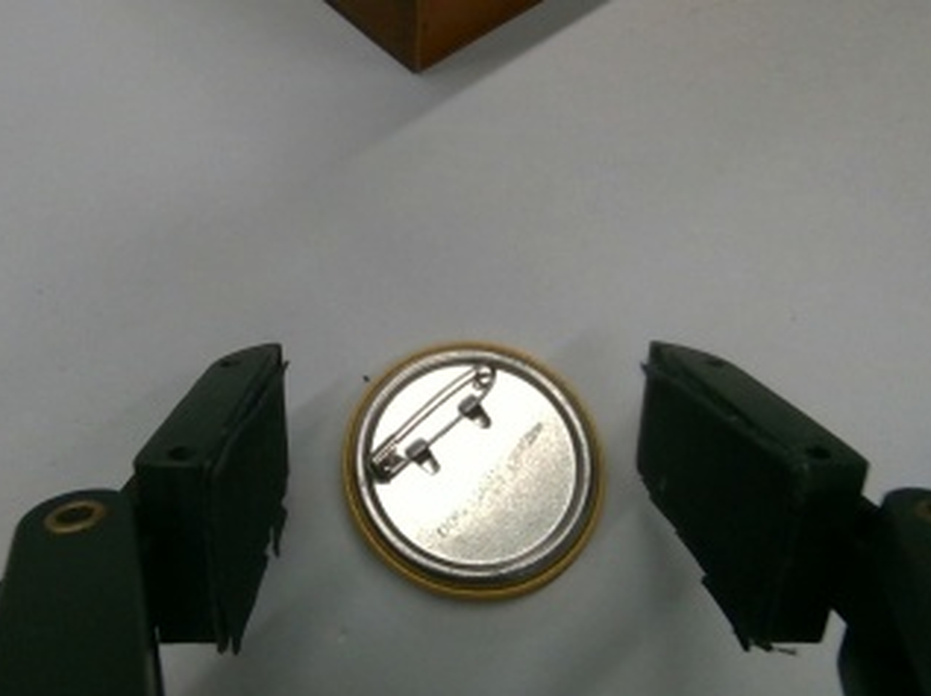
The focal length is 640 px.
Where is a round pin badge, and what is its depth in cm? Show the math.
Pixel: (474, 471)
Endpoints: (345, 471), (597, 471)
Size in the image = 597 − 345 = 252 px
True size ≈ 4.4 cm
Depth = focal length × true size ÷ size in the image = 640 × 4.4 ÷ 252 = 11.2 cm
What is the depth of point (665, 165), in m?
0.143
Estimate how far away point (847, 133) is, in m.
0.147
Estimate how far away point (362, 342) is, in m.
0.123
